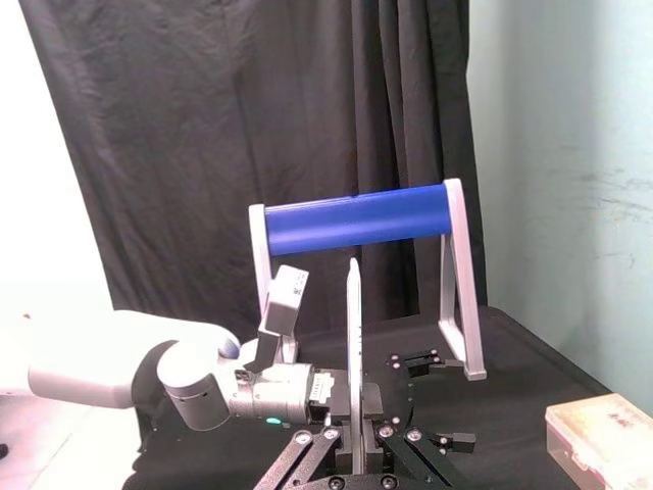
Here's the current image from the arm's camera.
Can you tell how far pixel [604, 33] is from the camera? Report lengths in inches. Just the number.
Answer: 29.6
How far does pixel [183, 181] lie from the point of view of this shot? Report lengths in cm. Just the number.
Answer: 135.4
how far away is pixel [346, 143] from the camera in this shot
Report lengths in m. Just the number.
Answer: 1.129
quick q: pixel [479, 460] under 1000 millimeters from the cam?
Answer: yes
